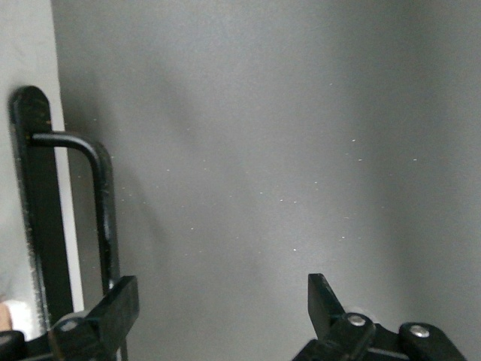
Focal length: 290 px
Operator: Is the black handle at <101, 203> less than 0.04 meters away from the gripper tips or not? Answer yes or no.
Robot: no
